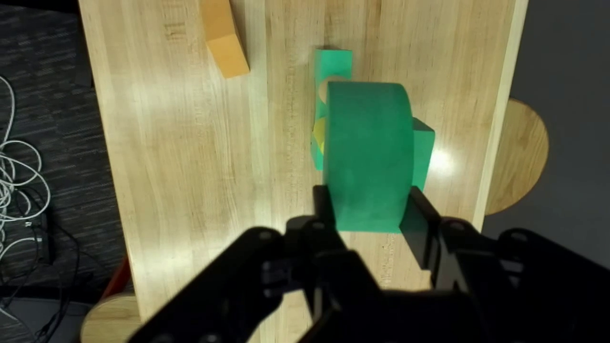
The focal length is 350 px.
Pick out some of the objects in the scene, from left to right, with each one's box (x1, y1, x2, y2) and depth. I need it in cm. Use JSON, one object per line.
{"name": "round wooden stool", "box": [81, 294, 141, 343], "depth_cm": 98.6}
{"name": "orange block", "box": [201, 0, 250, 78], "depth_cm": 43.3}
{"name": "green rectangular block", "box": [310, 49, 352, 170], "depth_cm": 43.1}
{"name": "yellow block", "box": [313, 117, 325, 154], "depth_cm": 43.3}
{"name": "round wooden stool", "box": [486, 99, 549, 215], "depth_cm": 96.4}

